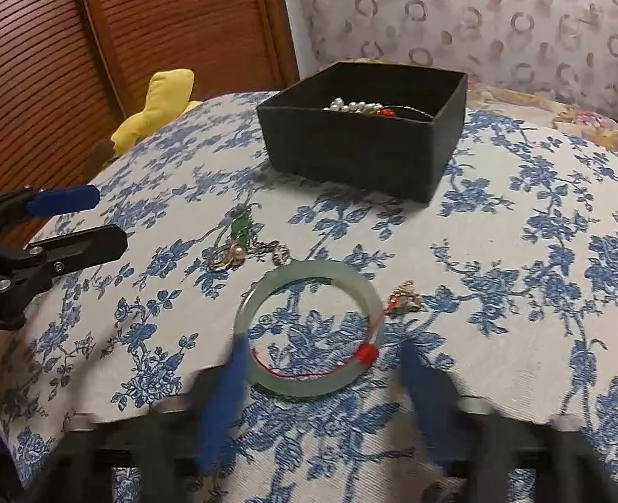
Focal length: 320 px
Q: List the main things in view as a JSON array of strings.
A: ["black box", "pale green bangle", "beaded jewelry", "gold-colored charm", "yellow object", "floral tablecloth", "patterned curtain", "brown slatted doors", "gripper fingers"]
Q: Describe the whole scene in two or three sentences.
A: A pale green bangle with a red cord lies on a table covered by a white cloth with blue flowers, with small pieces of jewelry beside it. Behind it is a black box with beads inside, and a yellow object sits near the table's far edge. Black and blue gripper parts reach in from the left and the bottom of the view.
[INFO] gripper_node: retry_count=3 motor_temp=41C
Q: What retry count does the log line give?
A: The log line gives a retry count of 3.
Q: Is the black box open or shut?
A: Open at the top
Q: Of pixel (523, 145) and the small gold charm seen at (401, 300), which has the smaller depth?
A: The small gold charm seen at (401, 300).
